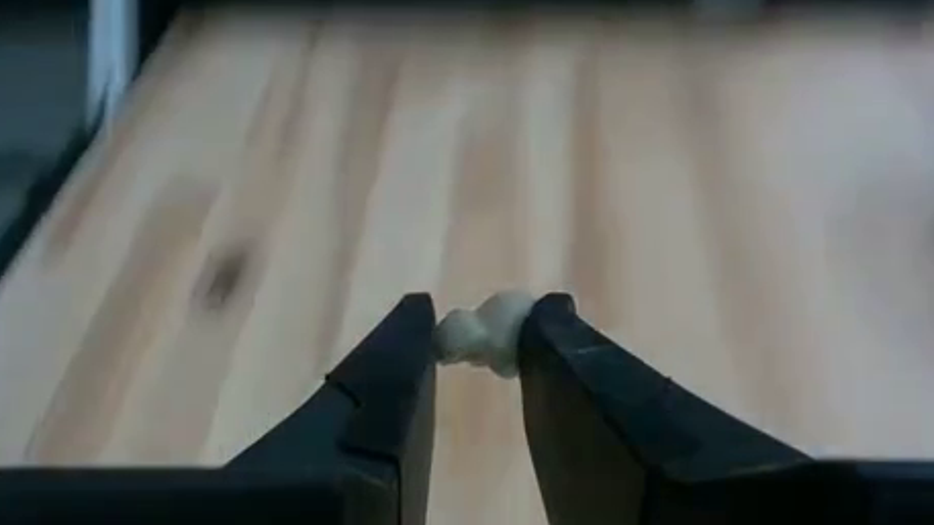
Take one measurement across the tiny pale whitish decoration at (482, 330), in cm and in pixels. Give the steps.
True size ≈ 1.1 cm
Edges: (475, 365), (490, 297)
Size in pixels = √((490 − 475)² + (365 − 297)²) = 70 px
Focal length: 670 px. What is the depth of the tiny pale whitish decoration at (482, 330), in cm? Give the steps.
Depth = focal length × true size ÷ size in pixels = 670 × 1.1 ÷ 70 = 10.5 cm
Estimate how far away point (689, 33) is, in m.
0.458
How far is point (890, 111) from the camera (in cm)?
39.0
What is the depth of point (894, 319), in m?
0.294
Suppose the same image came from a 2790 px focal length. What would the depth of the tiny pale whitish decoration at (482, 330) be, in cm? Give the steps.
Depth = focal length × true size ÷ size in pixels = 2790 × 1.1 ÷ 70 = 43.8 cm
